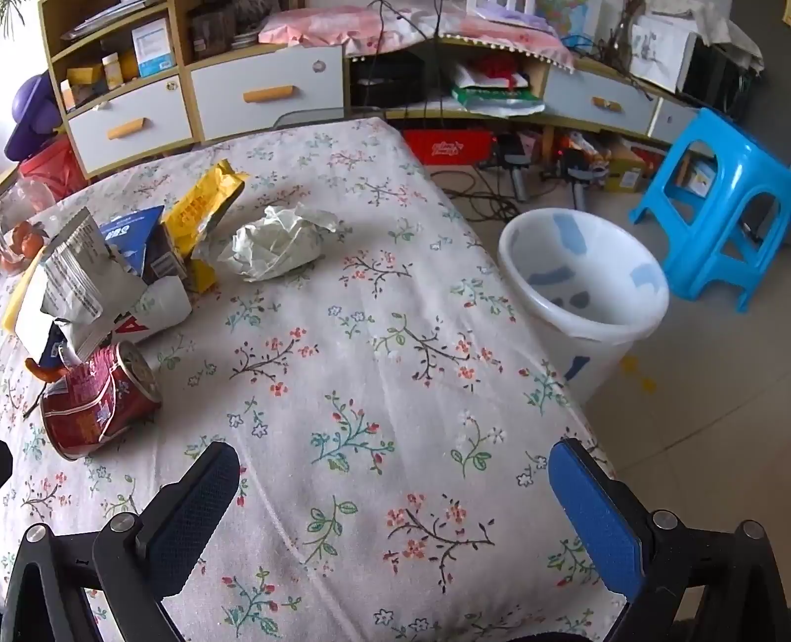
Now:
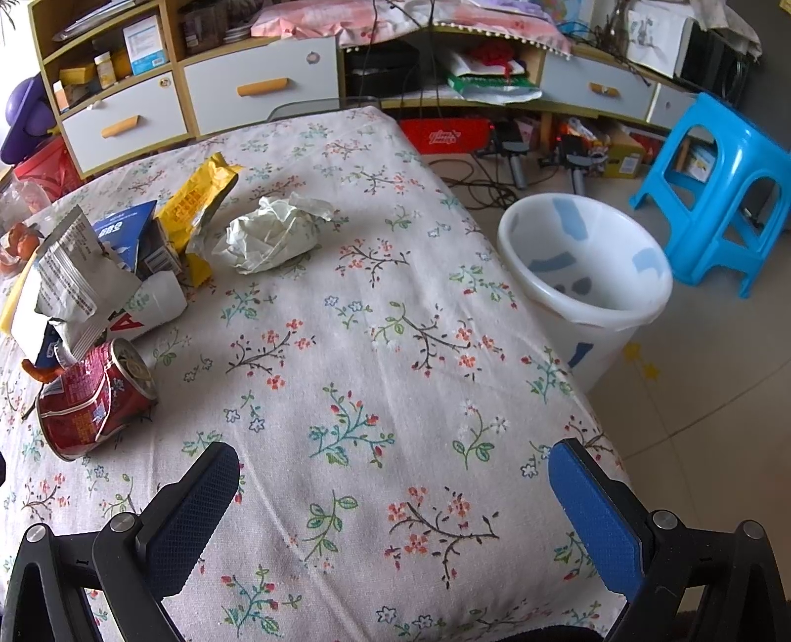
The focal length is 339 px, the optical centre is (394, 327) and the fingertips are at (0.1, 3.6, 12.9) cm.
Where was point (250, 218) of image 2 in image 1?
[256, 227]
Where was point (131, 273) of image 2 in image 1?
[137, 277]
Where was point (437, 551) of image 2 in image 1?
[434, 557]
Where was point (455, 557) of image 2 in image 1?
[451, 562]
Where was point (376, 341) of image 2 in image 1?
[378, 352]
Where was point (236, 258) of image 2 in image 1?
[241, 266]
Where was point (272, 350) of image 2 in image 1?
[275, 358]
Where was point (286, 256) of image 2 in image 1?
[290, 266]
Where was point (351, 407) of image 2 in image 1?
[352, 415]
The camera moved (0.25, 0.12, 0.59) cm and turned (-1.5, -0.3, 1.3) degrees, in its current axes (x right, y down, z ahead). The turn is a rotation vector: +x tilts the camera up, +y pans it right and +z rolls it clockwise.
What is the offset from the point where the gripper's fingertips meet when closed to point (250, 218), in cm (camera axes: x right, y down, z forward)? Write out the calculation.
Match in image 1: (256, 227)
Lens distortion: too large to triangulate
Estimated depth ≈ 23.2 cm
Right of the camera ≈ -11.0 cm
Down from the camera ≈ -8.3 cm
From the fingertips = (right, down, depth) − fingertips = (-11.0, -8.3, 23.2) − (0.1, 3.6, 12.9) = (-11.1, -11.9, 10.3) cm
If I closed now, would that point be between the fingertips? no
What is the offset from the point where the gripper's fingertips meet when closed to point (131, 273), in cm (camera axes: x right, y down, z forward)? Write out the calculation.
Match in image 1: (137, 277)
Lens distortion: too large to triangulate
Estimated depth ≈ 20.6 cm
Right of the camera ≈ -20.8 cm
Down from the camera ≈ -4.3 cm
From the fingertips = (right, down, depth) − fingertips = (-20.8, -4.3, 20.6) − (0.1, 3.6, 12.9) = (-20.9, -7.9, 7.7) cm
If I closed now, would that point be between the fingertips? no
